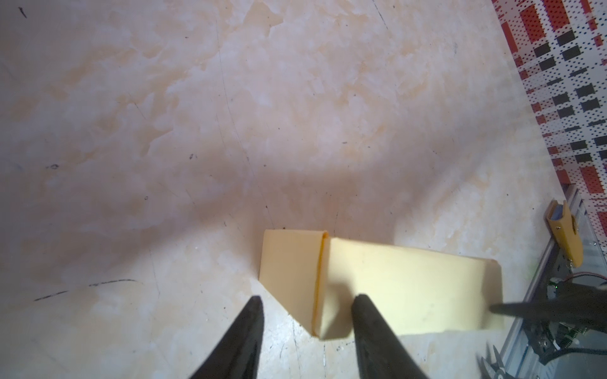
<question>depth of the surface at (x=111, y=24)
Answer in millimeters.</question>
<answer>156 millimeters</answer>
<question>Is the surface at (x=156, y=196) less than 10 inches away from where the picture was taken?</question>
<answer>yes</answer>
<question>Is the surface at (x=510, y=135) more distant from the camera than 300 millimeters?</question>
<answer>yes</answer>
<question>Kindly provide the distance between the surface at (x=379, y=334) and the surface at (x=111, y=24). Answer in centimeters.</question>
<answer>24.4 centimeters</answer>
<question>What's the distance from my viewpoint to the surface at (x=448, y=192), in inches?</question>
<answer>11.9 inches</answer>
